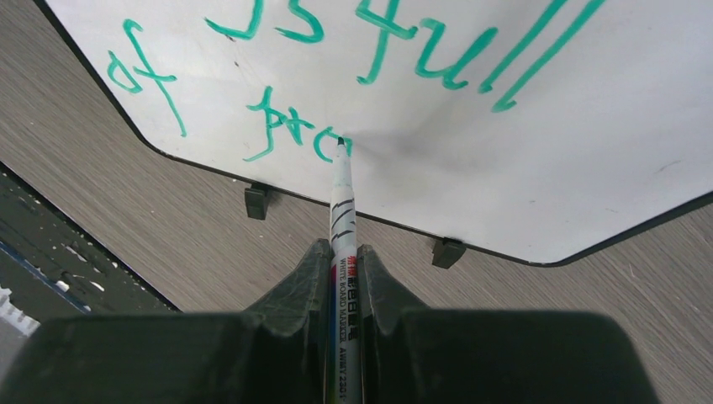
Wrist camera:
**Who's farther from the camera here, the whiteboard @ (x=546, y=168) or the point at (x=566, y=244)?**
Between the point at (x=566, y=244) and the whiteboard @ (x=546, y=168), the one that lies farther from the camera is the point at (x=566, y=244).

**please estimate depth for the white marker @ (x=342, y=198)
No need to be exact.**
The distance from the camera to the white marker @ (x=342, y=198) is 146 mm.

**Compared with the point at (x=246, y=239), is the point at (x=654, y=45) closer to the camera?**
yes

